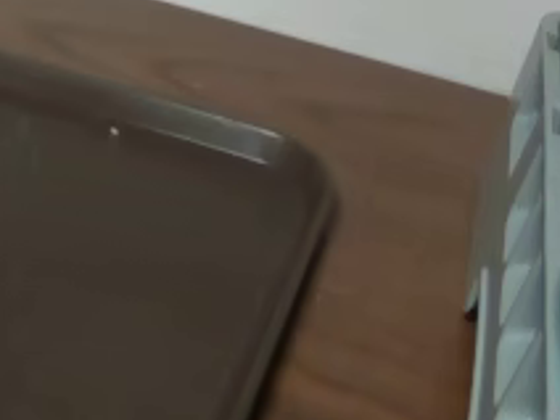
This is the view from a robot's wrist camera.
What's the distance from my viewpoint to the point at (360, 25), in inches?
Answer: That's 24.1 inches.
What's the distance from my viewpoint to the point at (500, 305), in inches?
Answer: That's 12.2 inches.
What's the distance from my viewpoint to the point at (534, 268), in inches?
Answer: That's 11.0 inches.
What's the distance from my viewpoint to the point at (9, 196), in inches?
Answer: That's 16.1 inches.
What's the distance from my viewpoint to the point at (22, 46), in inches?
Answer: That's 21.6 inches.
What's the distance from my viewpoint to the point at (167, 77), in inches?
Answer: That's 21.4 inches.
What distance separates the point at (109, 344) from the camera, in inches?
Answer: Somewhere near 13.6 inches.
Measure the point at (22, 46) to the point at (500, 305), straight line. Measure in inches.
Answer: My estimate is 14.5 inches.
